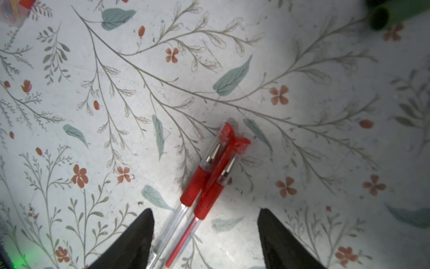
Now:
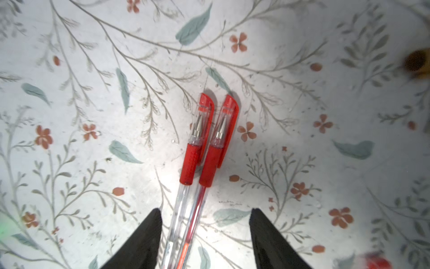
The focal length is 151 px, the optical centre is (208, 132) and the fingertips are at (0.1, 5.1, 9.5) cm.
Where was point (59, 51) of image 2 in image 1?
[100, 96]
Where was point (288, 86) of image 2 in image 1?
[334, 142]
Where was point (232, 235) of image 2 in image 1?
out of view
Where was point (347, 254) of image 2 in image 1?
out of view
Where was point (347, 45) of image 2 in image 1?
[404, 102]
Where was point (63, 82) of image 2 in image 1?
[101, 125]
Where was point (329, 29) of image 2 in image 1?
[381, 85]
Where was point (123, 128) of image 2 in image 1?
[156, 173]
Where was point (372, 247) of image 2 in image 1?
out of view
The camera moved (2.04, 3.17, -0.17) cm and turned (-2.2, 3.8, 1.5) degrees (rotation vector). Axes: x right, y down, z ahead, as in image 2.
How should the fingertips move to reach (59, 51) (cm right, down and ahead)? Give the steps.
Match in image 1: (100, 96)
Lens distortion: small
With the camera's turn undone = (100, 96) rotated by (2.2, -3.8, -1.5) degrees = (82, 91)
Shift in y = 91 - 51 = 40 px
Pixels from centre = 91 - 132 = -41 px
Depth = (focal length * move down - pixels from centre * move ahead) / shift = (151 * 3.17 - (-41) * (-0.17)) / 40 = (478.67 - 6.97) / 40 = 471.7 / 40 = 11.8 cm
Right of the camera ≈ -11.7 cm
Down from the camera ≈ -5.9 cm
Offset = (right, down, depth) - fingertips = (-11.7, -5.9, 11.8) - (0.1, 5.1, 9.5) = (-11.8, -11.0, 2.3) cm
Between the fingers? no
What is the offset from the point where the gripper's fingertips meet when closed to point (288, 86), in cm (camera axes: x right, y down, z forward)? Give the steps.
Match in image 1: (334, 142)
Lens distortion: small
With the camera's turn undone = (334, 142) rotated by (2.2, -3.8, -1.5) degrees = (318, 133)
Shift in y = 133 - 86 = 47 px
Pixels from centre = 133 - 132 = 1 px
Depth = (focal length * move down - pixels from centre * move ahead) / shift = (151 * 3.17 - 1 * (-0.17)) / 47 = (478.67 - (-0.17)) / 47 = 478.84 / 47 = 10.2 cm
Right of the camera ≈ 5.5 cm
Down from the camera ≈ -2.9 cm
Offset = (right, down, depth) - fingertips = (5.5, -2.9, 10.2) - (0.1, 5.1, 9.5) = (5.4, -8.0, 0.7) cm
Between the fingers? no
